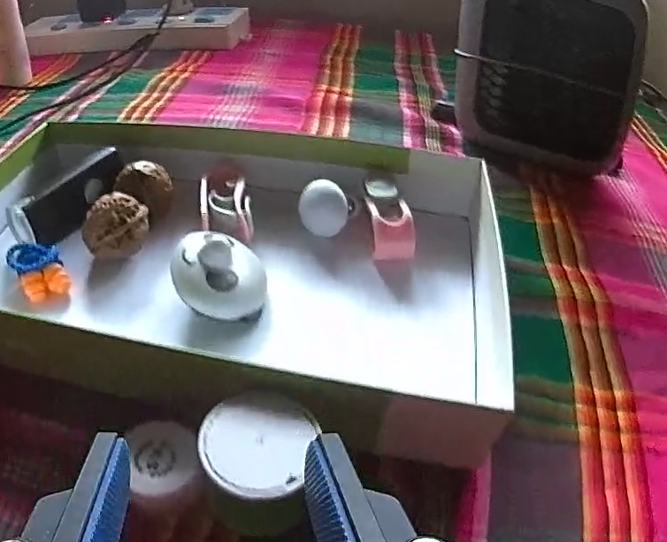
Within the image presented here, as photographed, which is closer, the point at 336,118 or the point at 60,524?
the point at 60,524

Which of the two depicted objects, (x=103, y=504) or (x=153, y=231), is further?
(x=153, y=231)

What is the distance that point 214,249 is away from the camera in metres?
0.206

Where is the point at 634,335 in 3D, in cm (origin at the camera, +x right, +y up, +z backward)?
(14.5, -2.7, -22.9)

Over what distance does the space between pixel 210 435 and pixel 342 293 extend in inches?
4.06

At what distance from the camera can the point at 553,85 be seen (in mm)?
298

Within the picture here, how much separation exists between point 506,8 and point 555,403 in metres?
0.219

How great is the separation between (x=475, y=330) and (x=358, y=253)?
65 mm

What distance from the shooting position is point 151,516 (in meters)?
0.149

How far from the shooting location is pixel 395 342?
0.213 metres

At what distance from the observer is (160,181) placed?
245 mm

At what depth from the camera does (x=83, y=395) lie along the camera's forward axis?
0.180m

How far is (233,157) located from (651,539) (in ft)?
0.844

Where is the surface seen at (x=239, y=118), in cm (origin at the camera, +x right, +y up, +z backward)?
(-6.0, 10.3, -35.3)

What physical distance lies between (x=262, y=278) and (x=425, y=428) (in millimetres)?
94

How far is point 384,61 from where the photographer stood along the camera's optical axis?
0.476 m

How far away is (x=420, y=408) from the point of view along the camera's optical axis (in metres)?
0.154

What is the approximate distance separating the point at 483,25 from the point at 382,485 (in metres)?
0.260

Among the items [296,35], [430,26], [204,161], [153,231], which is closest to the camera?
[153,231]

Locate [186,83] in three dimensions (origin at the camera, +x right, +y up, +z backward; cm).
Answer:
(-11.0, 15.0, -40.2)

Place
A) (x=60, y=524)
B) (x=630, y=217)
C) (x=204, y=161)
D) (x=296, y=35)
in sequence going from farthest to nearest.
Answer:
(x=296, y=35), (x=630, y=217), (x=204, y=161), (x=60, y=524)

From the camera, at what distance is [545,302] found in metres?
0.241

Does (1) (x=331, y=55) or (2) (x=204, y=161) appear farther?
(1) (x=331, y=55)
